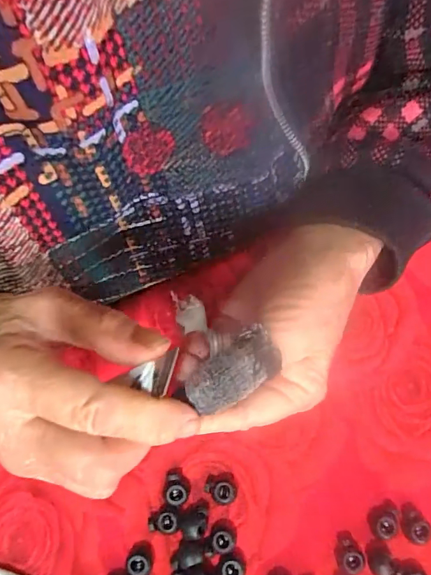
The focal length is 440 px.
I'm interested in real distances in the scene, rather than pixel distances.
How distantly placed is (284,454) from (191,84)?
0.652 ft

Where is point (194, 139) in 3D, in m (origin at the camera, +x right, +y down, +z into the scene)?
(-0.009, -0.064, 0.221)

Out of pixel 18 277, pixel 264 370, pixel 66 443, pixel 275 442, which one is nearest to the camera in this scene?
pixel 66 443

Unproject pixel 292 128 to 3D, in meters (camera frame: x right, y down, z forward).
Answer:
(0.040, -0.077, 0.247)

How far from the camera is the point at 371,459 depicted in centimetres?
25.4

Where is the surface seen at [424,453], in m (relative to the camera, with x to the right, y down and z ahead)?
(0.129, 0.103, 0.254)

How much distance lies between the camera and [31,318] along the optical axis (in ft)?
0.62

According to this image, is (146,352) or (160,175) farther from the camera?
(160,175)

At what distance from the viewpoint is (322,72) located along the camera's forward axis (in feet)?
0.78

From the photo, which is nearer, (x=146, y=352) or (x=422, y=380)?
(x=146, y=352)

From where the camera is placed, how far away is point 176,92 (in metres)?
0.20

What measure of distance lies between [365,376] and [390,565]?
0.369 ft

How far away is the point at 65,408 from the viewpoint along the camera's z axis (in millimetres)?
156

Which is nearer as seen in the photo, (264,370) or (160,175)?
(264,370)

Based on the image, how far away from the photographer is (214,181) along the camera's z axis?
0.24 meters

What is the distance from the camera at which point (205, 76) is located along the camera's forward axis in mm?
200

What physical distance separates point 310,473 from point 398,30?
0.790ft

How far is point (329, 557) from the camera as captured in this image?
229 mm

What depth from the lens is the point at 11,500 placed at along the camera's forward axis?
0.780 feet

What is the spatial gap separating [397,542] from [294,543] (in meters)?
0.06

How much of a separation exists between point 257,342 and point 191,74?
111 millimetres

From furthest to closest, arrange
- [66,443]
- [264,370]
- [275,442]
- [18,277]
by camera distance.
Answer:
[275,442]
[18,277]
[264,370]
[66,443]

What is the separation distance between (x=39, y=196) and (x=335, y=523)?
0.23 meters
